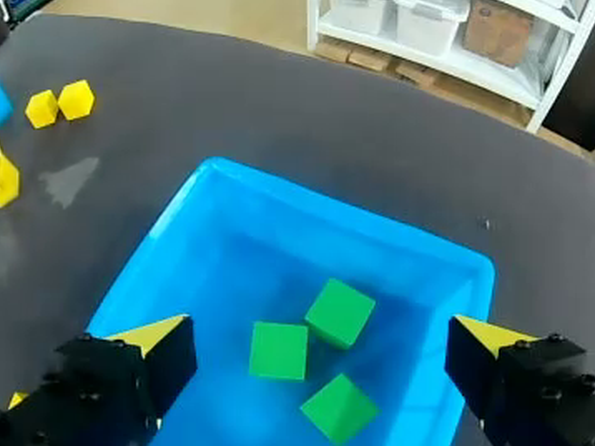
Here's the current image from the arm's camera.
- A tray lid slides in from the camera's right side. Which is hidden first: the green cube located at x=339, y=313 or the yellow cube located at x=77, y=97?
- The green cube.
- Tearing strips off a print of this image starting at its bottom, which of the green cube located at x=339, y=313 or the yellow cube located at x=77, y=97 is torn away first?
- The green cube.
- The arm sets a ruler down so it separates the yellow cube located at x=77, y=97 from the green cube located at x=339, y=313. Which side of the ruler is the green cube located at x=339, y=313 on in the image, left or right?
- Right.
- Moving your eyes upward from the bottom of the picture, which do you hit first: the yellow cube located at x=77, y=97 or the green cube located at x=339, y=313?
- The green cube.
